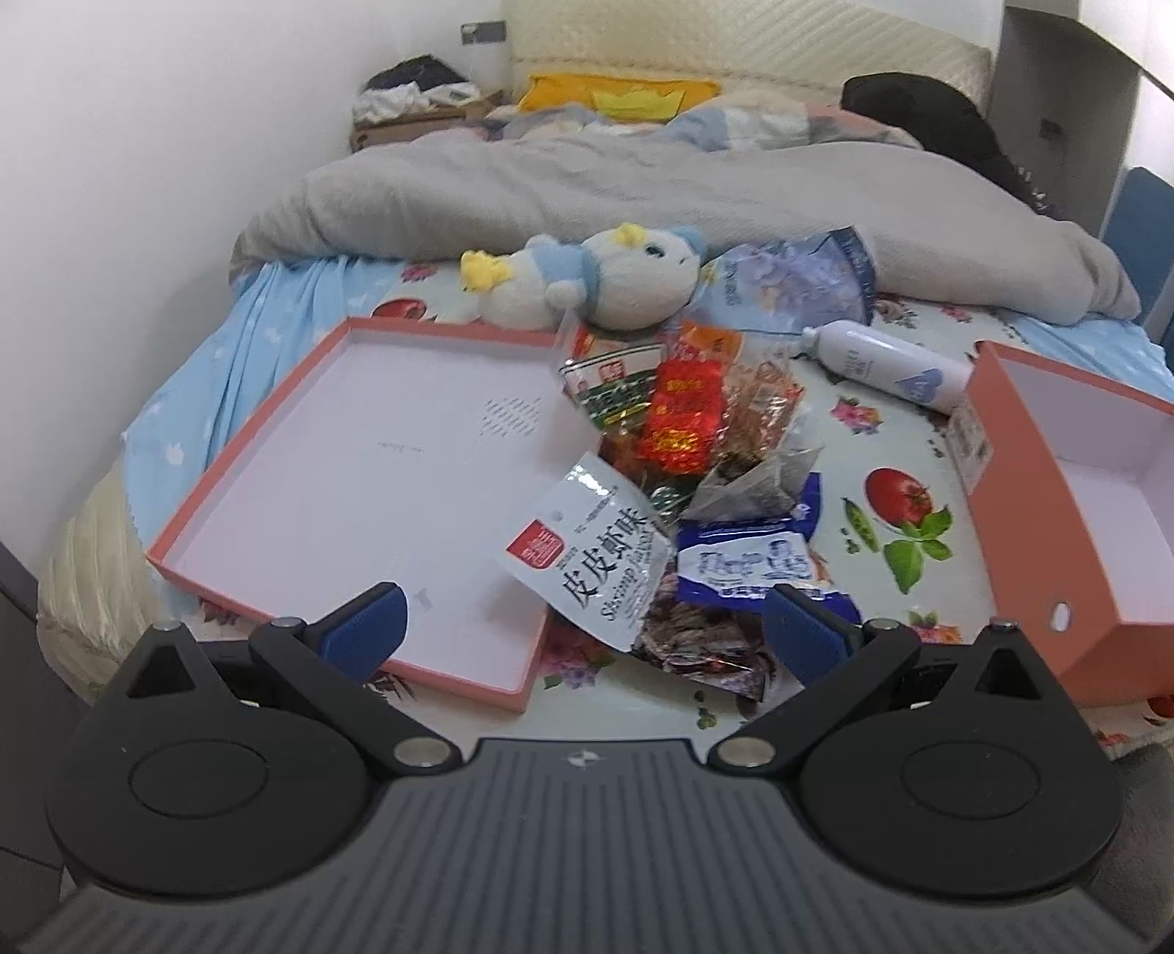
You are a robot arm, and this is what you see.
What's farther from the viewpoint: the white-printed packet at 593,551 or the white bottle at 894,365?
the white bottle
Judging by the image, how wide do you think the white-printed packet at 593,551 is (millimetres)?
roughly 93 millimetres
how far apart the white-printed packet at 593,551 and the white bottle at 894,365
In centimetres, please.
roughly 37.2 centimetres
